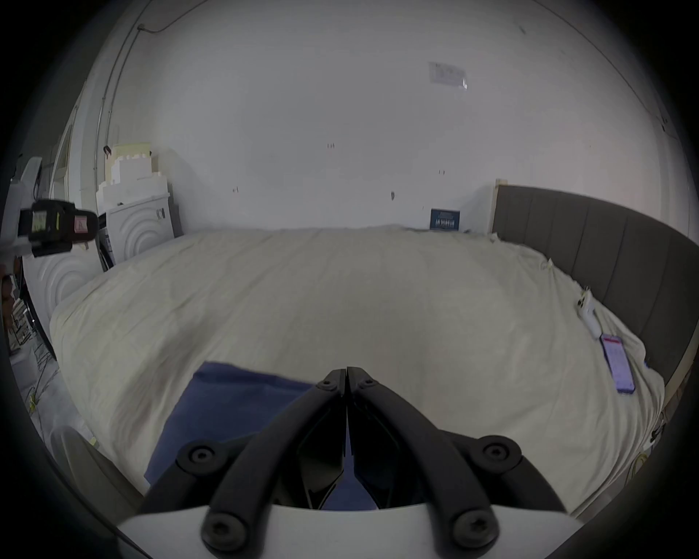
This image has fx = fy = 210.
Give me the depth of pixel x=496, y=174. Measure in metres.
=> about 0.898 metres
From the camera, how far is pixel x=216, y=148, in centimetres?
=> about 100.3 centimetres
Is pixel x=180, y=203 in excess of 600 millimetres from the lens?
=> yes
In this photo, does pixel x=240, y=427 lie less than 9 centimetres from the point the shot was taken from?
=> no
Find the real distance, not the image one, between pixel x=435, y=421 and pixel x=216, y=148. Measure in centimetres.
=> about 163.9 centimetres
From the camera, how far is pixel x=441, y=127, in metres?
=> about 0.849 metres
